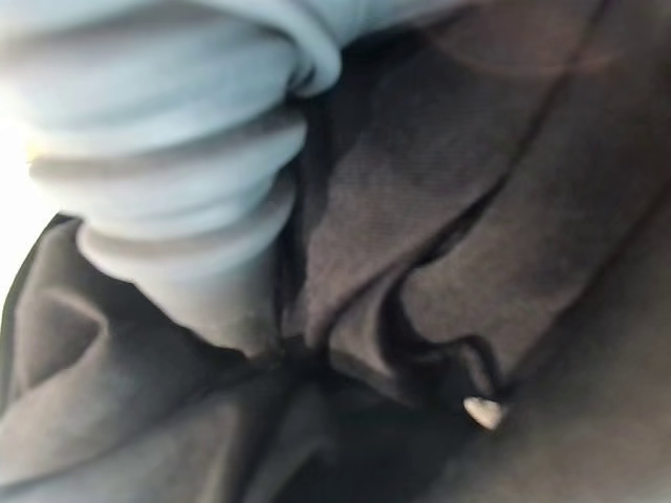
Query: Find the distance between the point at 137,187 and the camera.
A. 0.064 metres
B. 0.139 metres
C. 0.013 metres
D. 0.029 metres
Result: A. 0.064 metres
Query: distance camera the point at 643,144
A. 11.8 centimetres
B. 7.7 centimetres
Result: B. 7.7 centimetres
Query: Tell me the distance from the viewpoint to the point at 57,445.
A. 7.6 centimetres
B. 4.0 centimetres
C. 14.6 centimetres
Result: A. 7.6 centimetres
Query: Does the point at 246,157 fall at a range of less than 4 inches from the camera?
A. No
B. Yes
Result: B. Yes
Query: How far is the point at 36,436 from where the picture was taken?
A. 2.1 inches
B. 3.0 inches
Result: B. 3.0 inches
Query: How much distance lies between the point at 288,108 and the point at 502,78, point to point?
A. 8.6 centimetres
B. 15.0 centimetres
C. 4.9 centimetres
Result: C. 4.9 centimetres
